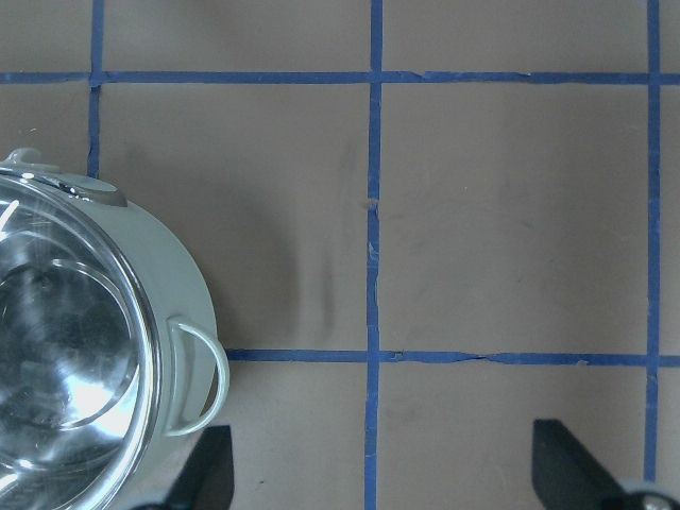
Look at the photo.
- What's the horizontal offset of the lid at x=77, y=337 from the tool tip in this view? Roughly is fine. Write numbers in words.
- left by twenty-two centimetres
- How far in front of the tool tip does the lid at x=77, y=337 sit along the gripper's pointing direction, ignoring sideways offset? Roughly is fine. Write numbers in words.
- twenty-two centimetres
